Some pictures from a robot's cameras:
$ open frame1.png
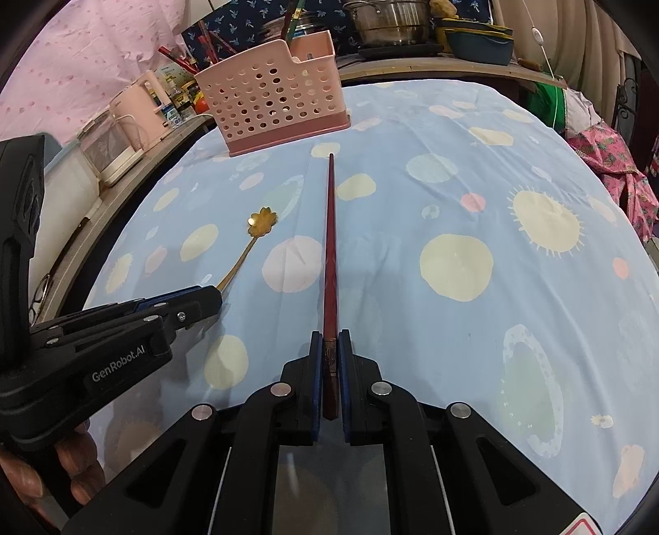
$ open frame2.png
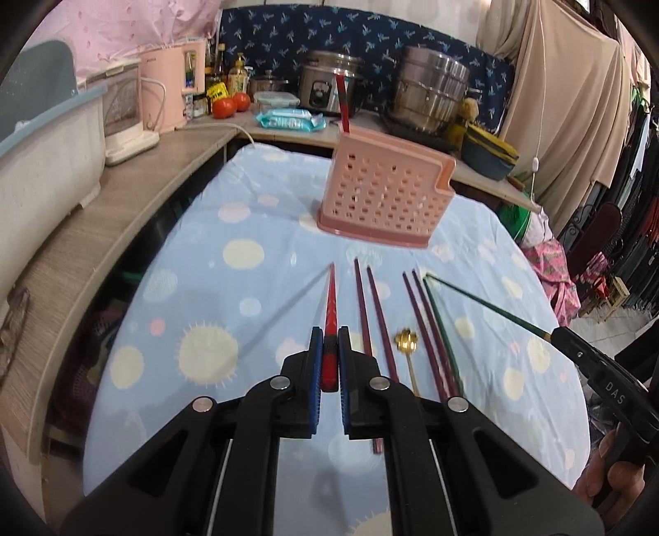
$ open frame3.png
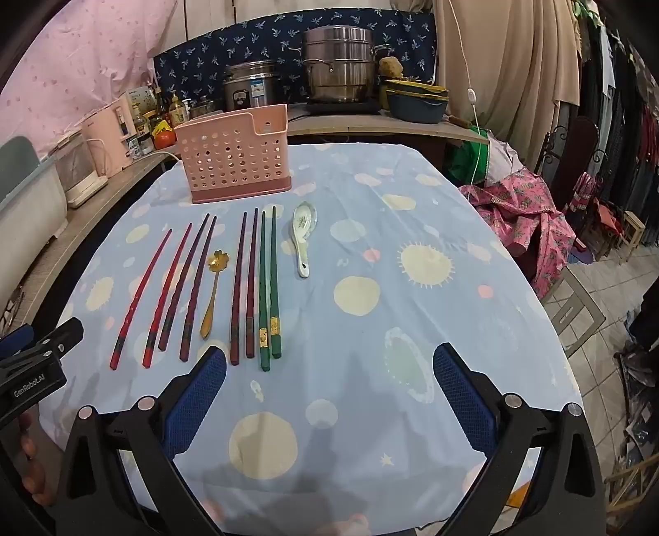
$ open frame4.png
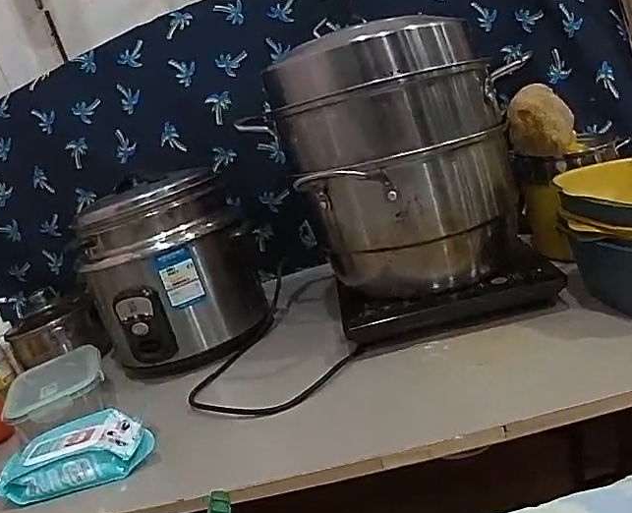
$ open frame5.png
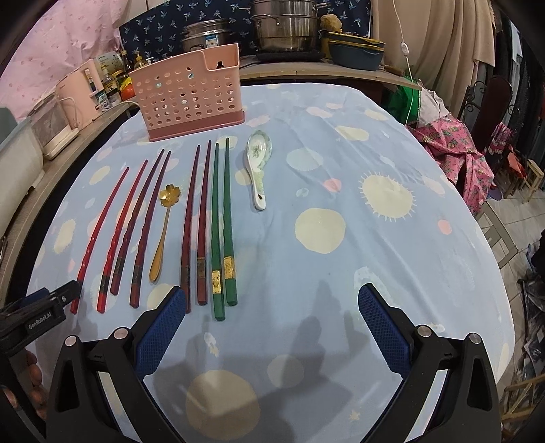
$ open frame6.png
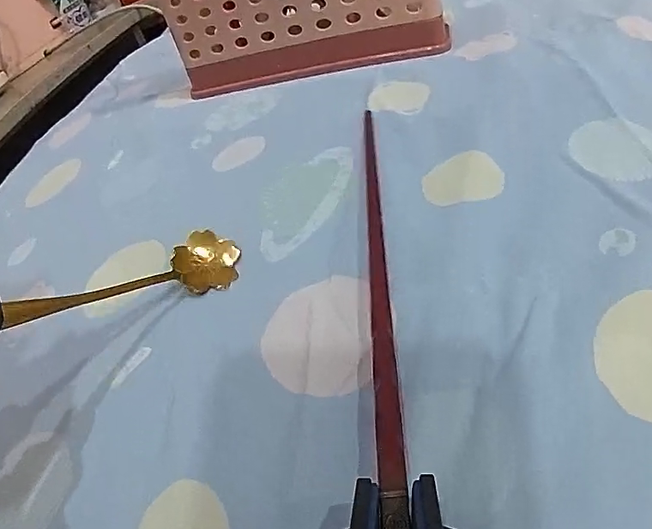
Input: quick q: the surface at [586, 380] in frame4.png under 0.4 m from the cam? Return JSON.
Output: {"result": false}
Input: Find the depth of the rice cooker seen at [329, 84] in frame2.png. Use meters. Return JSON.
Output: {"result_m": 0.726}
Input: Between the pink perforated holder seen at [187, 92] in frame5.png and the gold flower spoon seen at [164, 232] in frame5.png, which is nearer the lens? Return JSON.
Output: {"result": "gold flower spoon"}
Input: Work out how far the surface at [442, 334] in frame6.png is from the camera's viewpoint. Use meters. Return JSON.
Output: {"result_m": 0.157}
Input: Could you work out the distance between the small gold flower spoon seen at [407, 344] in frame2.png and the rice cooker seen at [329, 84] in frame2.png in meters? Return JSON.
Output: {"result_m": 0.871}
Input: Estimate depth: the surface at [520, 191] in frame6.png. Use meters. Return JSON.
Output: {"result_m": 0.193}
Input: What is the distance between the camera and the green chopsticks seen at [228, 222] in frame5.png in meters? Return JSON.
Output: {"result_m": 0.194}
